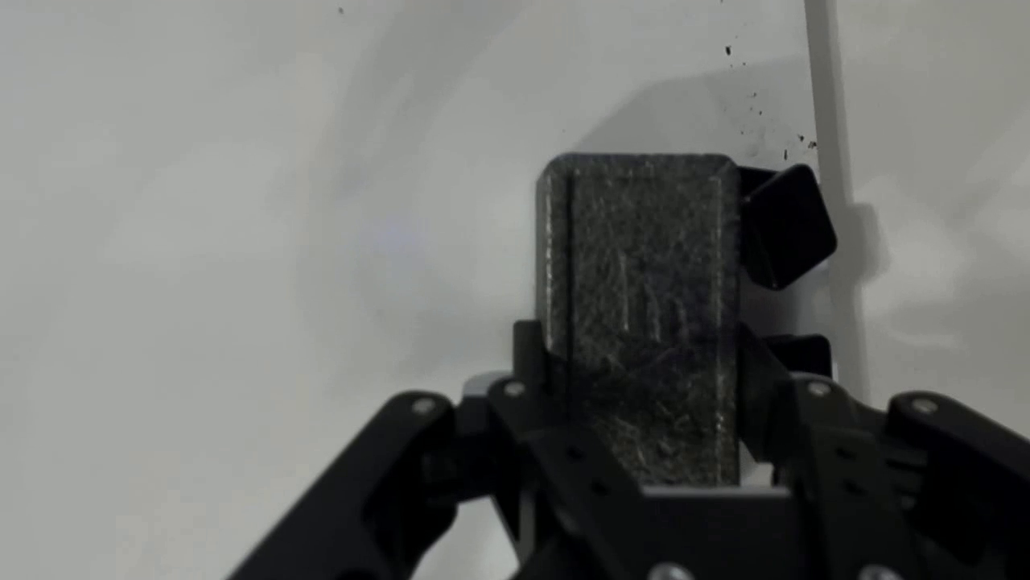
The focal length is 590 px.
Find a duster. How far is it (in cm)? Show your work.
Location: (644, 265)
Opposite edges: (538, 318), (736, 320)
Span in pixels = √((736 − 538)² + (320 − 318)²) = 198 px
True span ≈ 5.1 cm
Depth = focal length × true span ÷ span in pixels = 590 × 5.1 ÷ 198 = 15.2 cm
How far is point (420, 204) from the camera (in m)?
0.16
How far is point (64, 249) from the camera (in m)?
0.13
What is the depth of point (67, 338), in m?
0.13
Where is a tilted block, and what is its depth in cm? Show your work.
Location: (788, 229)
Opposite edges: (764, 176), (798, 278)
Span in pixels = √((798 − 764)² + (278 − 176)²) = 108 px
True span ≈ 3.4 cm
Depth = focal length × true span ÷ span in pixels = 590 × 3.4 ÷ 108 = 18.6 cm
